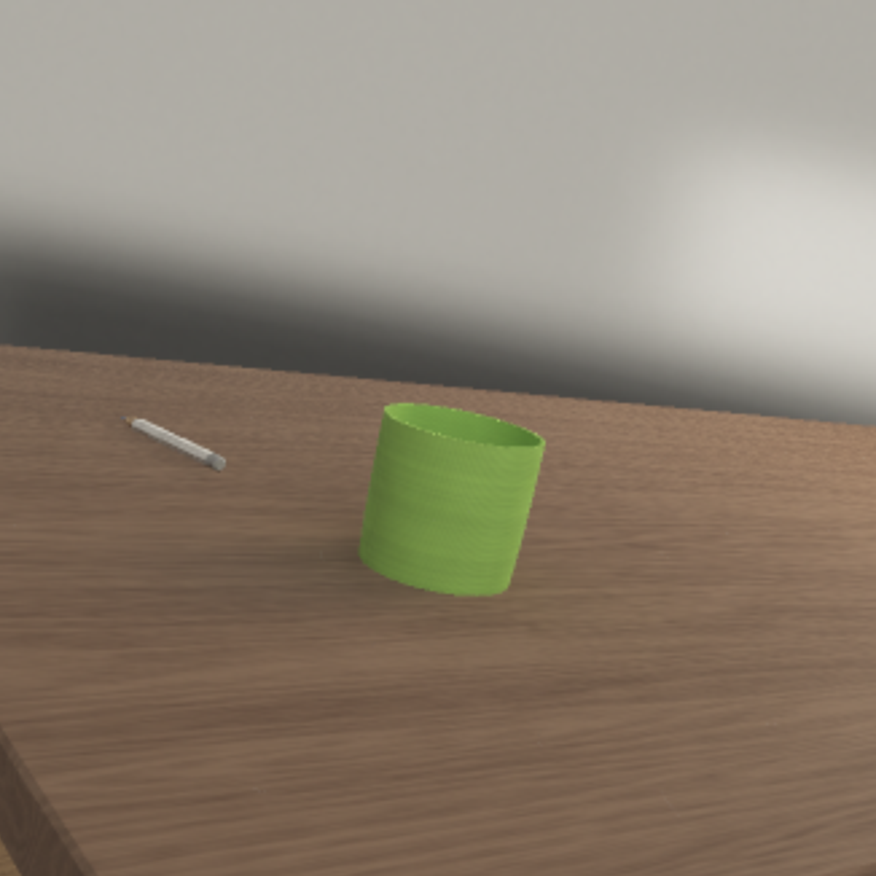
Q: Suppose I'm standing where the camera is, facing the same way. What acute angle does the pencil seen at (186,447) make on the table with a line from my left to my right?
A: roughly 42 degrees
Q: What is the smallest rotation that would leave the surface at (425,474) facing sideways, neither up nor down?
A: roughly 0 degrees
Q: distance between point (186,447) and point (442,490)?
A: roughly 0.226 meters
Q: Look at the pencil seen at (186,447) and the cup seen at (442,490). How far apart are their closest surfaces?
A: roughly 0.128 meters
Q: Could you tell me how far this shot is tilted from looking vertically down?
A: roughly 79 degrees
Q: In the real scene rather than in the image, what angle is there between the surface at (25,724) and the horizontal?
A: roughly 0 degrees
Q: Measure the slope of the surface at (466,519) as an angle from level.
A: roughly 89 degrees
